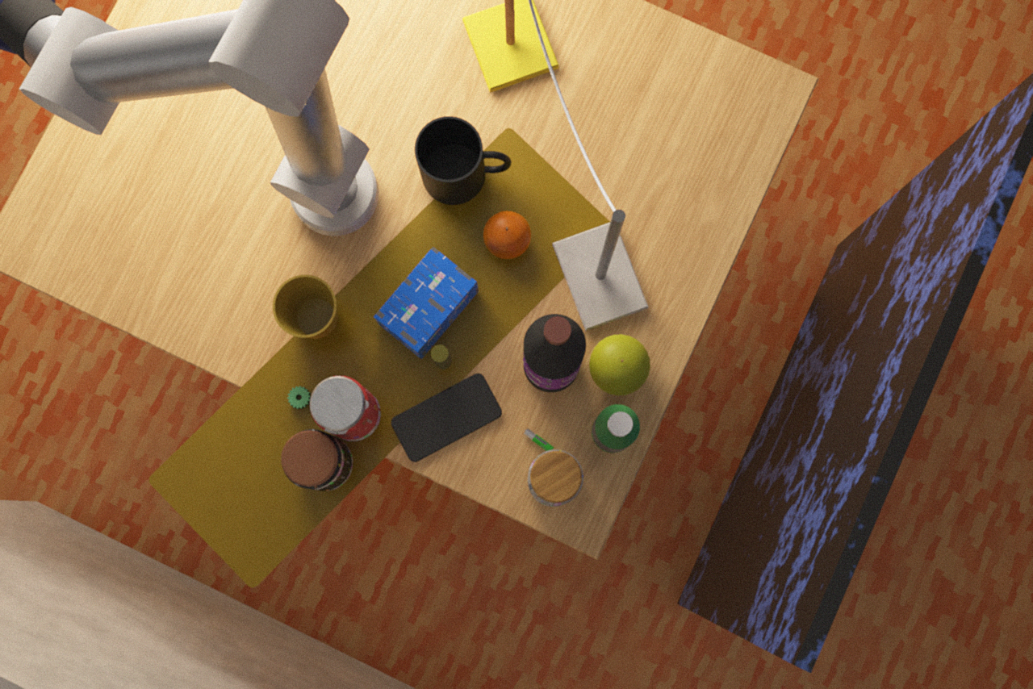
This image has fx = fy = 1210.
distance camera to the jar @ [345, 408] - 1.48 m
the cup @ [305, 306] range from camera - 1.65 m
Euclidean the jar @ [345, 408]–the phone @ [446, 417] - 0.19 m
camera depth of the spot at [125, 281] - 1.66 m
